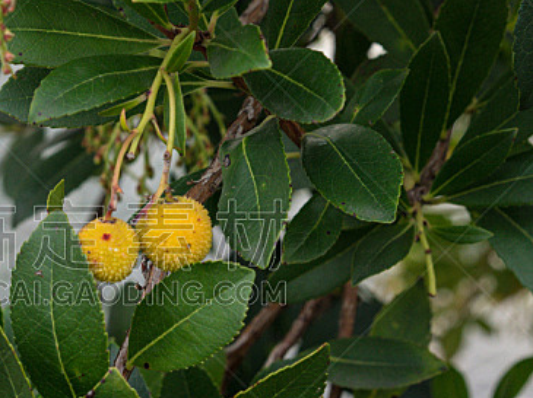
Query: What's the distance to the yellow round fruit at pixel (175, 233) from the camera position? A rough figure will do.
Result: The distance between the lens and the yellow round fruit at pixel (175, 233) is 11 inches.
